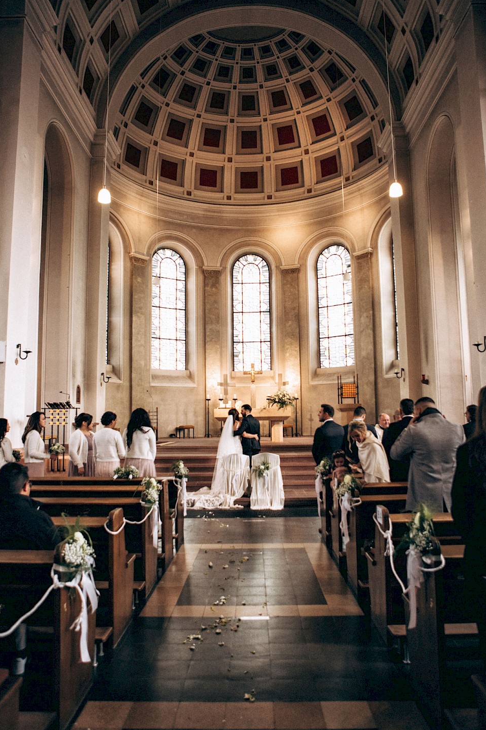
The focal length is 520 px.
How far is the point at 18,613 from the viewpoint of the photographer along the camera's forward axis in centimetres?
292

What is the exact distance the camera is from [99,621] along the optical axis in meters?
3.83

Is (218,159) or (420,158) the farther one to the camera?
(218,159)

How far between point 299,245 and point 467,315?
29.7 ft

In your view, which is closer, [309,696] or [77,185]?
[309,696]

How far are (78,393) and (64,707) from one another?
10.4 meters

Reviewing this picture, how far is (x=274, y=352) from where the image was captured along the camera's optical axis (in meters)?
18.5

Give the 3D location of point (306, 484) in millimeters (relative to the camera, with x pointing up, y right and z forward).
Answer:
(-2539, 1343, 11128)

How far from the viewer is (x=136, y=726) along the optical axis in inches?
109

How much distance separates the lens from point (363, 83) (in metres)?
15.4

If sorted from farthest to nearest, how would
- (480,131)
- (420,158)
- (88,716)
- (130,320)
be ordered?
(130,320)
(420,158)
(480,131)
(88,716)

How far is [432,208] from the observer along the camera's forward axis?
12151 mm

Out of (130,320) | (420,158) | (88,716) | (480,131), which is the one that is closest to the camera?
(88,716)

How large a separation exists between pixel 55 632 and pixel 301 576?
10.5 ft

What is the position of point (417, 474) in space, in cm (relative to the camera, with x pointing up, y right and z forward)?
(-92, 147, 439)

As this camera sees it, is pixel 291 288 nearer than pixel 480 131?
No

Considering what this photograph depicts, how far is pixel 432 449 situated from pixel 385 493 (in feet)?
2.95

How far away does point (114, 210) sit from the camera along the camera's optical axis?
640 inches

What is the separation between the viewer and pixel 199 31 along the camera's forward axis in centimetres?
1389

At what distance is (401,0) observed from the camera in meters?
11.9

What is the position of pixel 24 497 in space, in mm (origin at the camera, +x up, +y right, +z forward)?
(-842, -1389, 3344)

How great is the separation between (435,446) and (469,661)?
5.26ft

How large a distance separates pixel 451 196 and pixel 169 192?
378 inches
